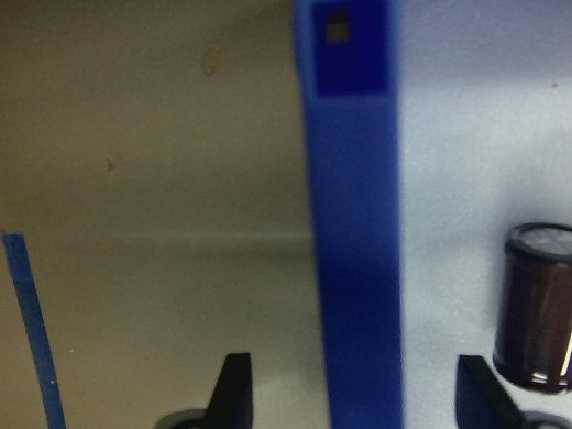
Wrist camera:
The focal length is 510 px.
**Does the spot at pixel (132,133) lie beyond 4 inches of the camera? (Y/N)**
Y

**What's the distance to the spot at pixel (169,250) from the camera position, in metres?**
About 0.217 metres from the camera.

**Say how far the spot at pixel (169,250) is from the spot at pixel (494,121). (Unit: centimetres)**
13.9 centimetres

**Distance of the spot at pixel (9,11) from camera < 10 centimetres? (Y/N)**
N

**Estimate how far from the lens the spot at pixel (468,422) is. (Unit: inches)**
About 5.3 inches from the camera.

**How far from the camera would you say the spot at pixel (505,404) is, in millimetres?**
It's about 118 millimetres away.

